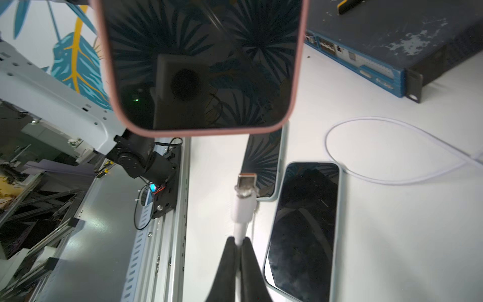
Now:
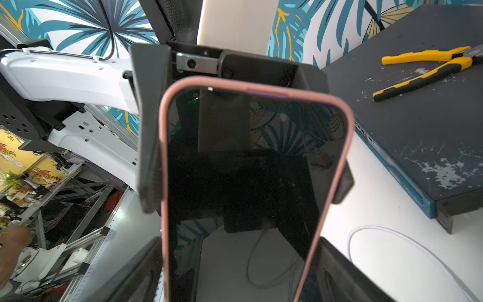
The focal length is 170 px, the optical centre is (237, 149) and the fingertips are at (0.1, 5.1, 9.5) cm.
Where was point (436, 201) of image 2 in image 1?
[406, 69]
